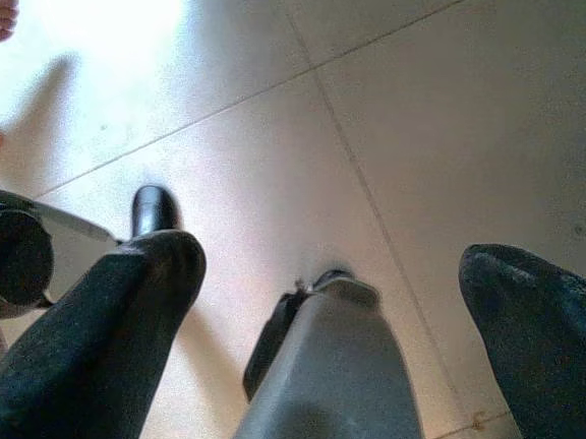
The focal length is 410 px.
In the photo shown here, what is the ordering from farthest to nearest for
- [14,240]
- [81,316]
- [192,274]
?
1. [14,240]
2. [192,274]
3. [81,316]

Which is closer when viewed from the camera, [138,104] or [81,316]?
[81,316]

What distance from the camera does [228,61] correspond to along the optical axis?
24.44 inches

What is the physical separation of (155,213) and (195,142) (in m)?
0.122

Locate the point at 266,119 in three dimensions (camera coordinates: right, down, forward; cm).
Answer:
(-4.0, -14.8, 61.2)

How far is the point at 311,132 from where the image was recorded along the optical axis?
604mm

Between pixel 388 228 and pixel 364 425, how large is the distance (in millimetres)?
485

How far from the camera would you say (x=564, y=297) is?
67 millimetres

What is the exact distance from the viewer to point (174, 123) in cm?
62.8

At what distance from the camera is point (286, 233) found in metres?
0.609

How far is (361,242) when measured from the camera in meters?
0.596

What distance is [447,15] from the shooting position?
584mm

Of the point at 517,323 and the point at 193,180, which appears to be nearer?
the point at 517,323

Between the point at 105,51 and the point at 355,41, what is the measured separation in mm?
383

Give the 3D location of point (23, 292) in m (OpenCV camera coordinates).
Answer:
(-0.184, 0.050, 0.284)

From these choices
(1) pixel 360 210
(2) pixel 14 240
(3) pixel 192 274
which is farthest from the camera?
(1) pixel 360 210

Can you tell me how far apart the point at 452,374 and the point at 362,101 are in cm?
41.5

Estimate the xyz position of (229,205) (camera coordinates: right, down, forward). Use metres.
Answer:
(-0.095, -0.021, 0.618)

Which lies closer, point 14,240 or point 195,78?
point 14,240

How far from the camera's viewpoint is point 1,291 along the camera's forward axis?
26.9 centimetres

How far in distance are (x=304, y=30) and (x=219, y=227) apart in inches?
12.49

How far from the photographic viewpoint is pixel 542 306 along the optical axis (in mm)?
70

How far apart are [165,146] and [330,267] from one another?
30.8 cm
